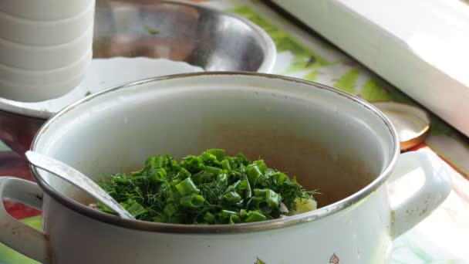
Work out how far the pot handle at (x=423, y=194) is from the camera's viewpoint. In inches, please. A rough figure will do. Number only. 24
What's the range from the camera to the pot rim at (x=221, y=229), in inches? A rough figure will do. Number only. 20
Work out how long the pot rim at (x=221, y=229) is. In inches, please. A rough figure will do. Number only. 7
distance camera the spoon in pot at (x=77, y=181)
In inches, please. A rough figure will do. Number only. 22
